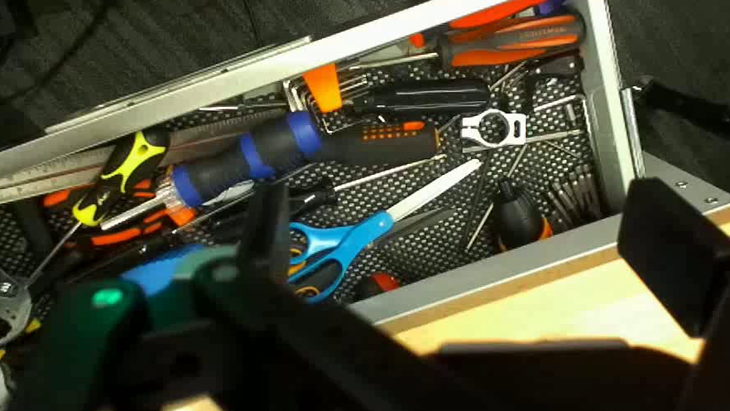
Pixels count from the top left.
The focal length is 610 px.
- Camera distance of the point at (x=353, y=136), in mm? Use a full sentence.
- Measured from the camera, the point at (x=353, y=136) is 496 millimetres away.
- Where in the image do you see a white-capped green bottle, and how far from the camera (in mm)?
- I can't spot any white-capped green bottle.
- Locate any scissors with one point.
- (x=368, y=231)
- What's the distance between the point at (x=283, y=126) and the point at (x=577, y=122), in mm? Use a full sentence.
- Measured in 3D, the distance from the point at (x=283, y=126) to the point at (x=577, y=122) is 265 millimetres.
